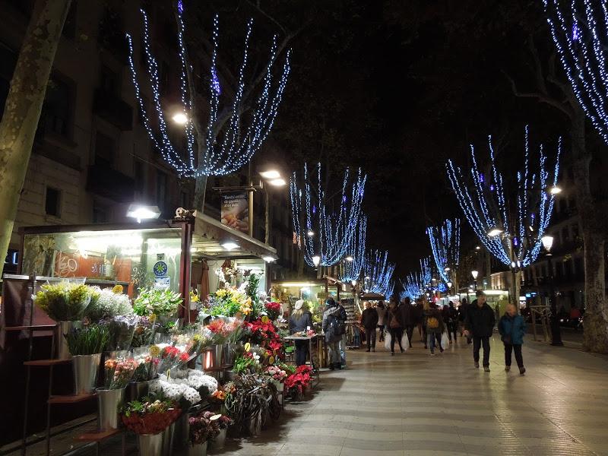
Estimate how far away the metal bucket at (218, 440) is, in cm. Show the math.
Edges: (221, 429), (216, 449)
True size: about 25.6 cm
Size in the image = sqrt((221 - 216)^2 + (449 - 429)^2) = 21 px
Focal length: about 480 px
Distance = focal length * true size / size in the image = 480 * 25.6 / 21 = 585.1 cm
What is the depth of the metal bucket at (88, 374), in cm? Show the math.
Edges: (86, 354), (86, 394)
True size: about 38.1 cm
Size in the image = 394 - 354 = 40 px
Distance = focal length * true size / size in the image = 480 * 38.1 / 40 = 457.2 cm
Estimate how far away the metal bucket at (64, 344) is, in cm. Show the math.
Edges: (69, 321), (69, 358)
True size: about 37.2 cm
Size in the image = 358 - 321 = 37 px
Distance = focal length * true size / size in the image = 480 * 37.2 / 37 = 482.6 cm
